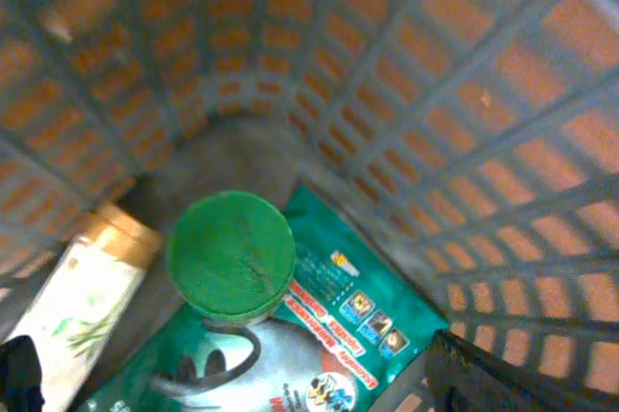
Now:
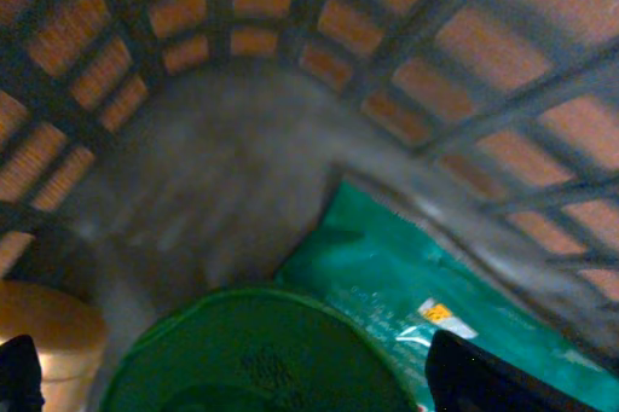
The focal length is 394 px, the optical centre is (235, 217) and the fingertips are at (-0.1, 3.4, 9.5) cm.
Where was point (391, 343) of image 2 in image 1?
[313, 274]
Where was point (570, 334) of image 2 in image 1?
[418, 289]
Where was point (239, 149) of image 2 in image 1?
[248, 161]
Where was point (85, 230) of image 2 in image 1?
[158, 189]
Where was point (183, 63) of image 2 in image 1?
[227, 112]
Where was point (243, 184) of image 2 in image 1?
[247, 180]
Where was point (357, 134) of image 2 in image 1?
[312, 161]
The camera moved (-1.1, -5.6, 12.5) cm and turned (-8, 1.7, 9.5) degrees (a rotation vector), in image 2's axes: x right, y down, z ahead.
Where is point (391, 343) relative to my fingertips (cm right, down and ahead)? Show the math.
Same point in image 1: (313, 274)
Lens distortion: small
Without the rotation = (313, 274) rotated by (8, -1.7, -9.5) degrees = (304, 206)
Parallax in y = 206 - 343 = -137 px
Pixels from centre = 206 - 217 = -11 px
Depth = (focal length · move down - pixels from centre · move ahead) / parallax = (394 · (-5.6) - (-11) · 12.5) / (-137) = (-2206.4 - (-137.5)) / (-137) = -2068.9 / (-137) = 15.1 cm
Right of the camera = (x - centre x) · depth / focal length = (391 - 235) · 15.1 / 394 = 6.0 cm
Down from the camera = (y - centre y) · depth / focal length = (343 - 217) · 15.1 / 394 = 4.8 cm
From the fingertips = (right, down, depth) - fingertips = (6.0, 4.8, 15.1) - (-0.1, 3.4, 9.5) = (6.1, 1.4, 5.6) cm
Between the fingers? no
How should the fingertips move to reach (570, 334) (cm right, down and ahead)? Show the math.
Same point in image 1: (418, 289)
Lens distortion: small
Without the rotation = (418, 289) rotated by (8, -1.7, -9.5) degrees = (407, 204)
Parallax in x = 407 - 570 = -163 px
Pixels from centre = 407 - 235 = 172 px
Depth = (focal length · move right - pixels from centre · move ahead) / parallax = (394 · (-1.1) - 172 · 12.5) / (-163) = (-433.4 - 2150) / (-163) = -2583.4 / (-163) = 15.8 cm
Right of the camera ≈ 13.6 cm
Down from the camera ≈ 4.7 cm
From the fingertips = (right, down, depth) - fingertips = (13.6, 4.7, 15.8) - (-0.1, 3.4, 9.5) = (13.7, 1.3, 6.3) cm
Between the fingers? no
